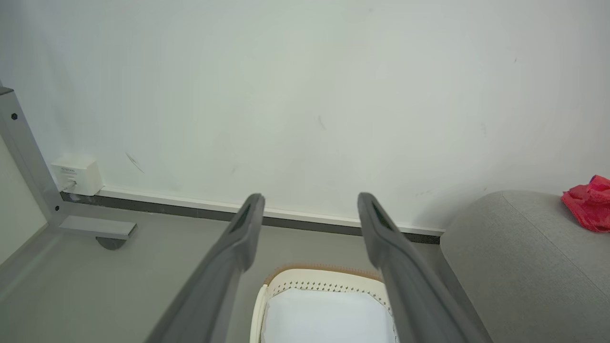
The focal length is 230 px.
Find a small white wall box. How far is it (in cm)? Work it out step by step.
Pixel: (76, 174)
Endpoints: (69, 154), (89, 196)
Apparent span = sqrt((89 - 69)**2 + (196 - 154)**2) = 47 px
True span ~ 12.0 cm
Depth = focal length * true span / apparent span = 230 * 12.0 / 47 = 58.7 cm
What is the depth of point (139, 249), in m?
0.604
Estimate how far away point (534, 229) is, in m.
0.464
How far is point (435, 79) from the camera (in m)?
0.534
